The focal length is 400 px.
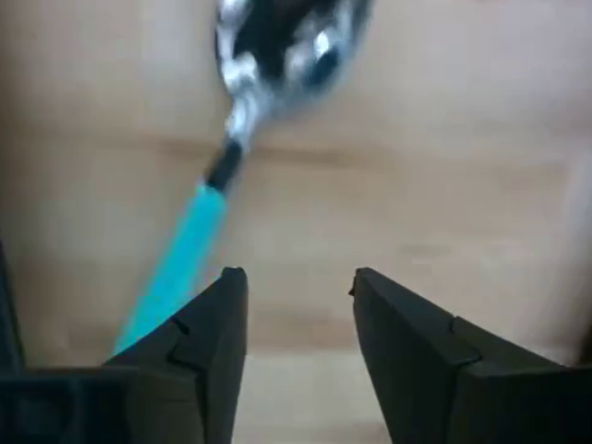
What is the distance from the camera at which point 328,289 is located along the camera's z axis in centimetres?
15.6

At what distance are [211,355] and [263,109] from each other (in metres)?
0.083

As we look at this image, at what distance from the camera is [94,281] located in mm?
138

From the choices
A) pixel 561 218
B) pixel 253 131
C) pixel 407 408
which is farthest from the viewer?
pixel 561 218

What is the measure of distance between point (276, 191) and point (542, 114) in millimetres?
94

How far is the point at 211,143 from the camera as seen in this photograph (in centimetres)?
12.7

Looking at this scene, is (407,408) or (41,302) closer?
(407,408)

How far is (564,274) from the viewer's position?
0.555 ft

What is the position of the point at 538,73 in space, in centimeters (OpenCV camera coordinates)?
(7.9, -4.8, 13.5)

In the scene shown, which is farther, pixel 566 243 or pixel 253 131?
pixel 566 243

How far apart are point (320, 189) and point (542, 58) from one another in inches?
3.24

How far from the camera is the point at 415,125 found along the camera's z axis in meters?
0.135

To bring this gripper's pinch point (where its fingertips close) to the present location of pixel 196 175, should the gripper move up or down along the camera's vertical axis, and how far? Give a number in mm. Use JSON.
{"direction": "up", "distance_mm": 33}

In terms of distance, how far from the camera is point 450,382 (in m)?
0.064

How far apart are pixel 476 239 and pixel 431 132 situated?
0.048 m

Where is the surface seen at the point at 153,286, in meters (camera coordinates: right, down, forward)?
(-0.049, 0.022, 0.136)

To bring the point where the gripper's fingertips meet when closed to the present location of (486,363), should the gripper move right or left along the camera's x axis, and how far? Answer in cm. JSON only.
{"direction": "right", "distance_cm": 2.5}

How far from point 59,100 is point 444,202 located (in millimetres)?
132

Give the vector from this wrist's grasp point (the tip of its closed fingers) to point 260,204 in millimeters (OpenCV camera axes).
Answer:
(-16, -24, 28)

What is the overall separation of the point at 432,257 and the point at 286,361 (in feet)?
0.238

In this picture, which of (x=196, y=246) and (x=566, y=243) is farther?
(x=566, y=243)

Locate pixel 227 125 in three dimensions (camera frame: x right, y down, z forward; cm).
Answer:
(-2.2, -3.0, 12.5)

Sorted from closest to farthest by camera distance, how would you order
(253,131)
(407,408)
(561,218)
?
(407,408) → (253,131) → (561,218)

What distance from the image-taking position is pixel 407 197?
146 mm

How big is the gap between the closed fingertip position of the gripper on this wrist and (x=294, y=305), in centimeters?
5.0

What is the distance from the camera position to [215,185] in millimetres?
127

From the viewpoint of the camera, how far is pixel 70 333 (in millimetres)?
144
